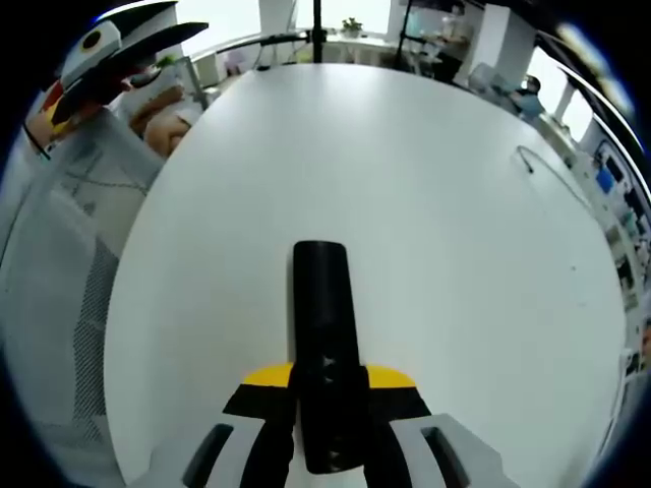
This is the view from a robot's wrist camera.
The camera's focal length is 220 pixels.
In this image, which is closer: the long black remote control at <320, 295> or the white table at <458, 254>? The long black remote control
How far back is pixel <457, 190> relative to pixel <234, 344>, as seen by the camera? Approximately 7 centimeters
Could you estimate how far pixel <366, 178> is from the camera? Approximately 19 centimeters
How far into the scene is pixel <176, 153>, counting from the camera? Approximately 22 centimeters
